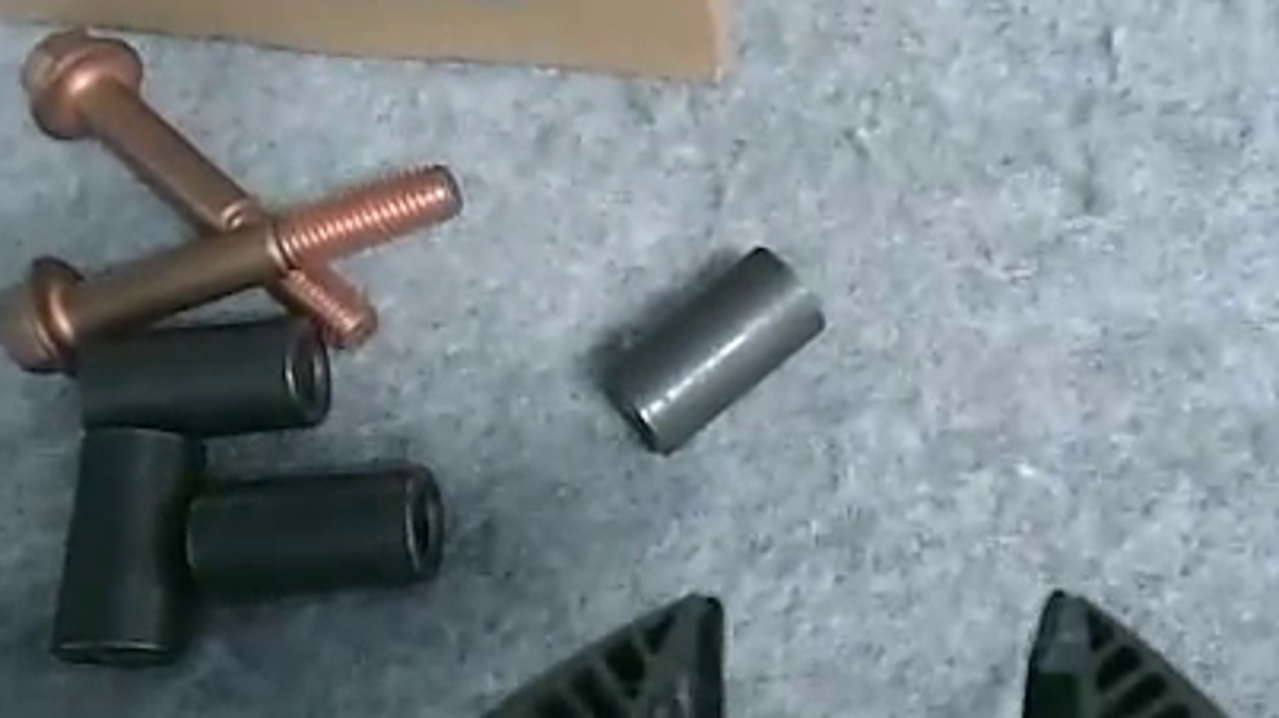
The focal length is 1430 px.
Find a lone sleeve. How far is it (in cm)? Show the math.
Position in the image: (712, 344)
Opposite edges: (626, 417), (797, 281)
Size in pixels = √((797 - 626)² + (417 - 281)²) = 218 px
Physical size ≈ 3.5 cm
Depth = focal length · physical size / size in pixels = 1430 · 3.5 / 218 = 23.0 cm
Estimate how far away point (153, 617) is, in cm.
21.5
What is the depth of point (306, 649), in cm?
22.1
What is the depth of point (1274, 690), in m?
0.218
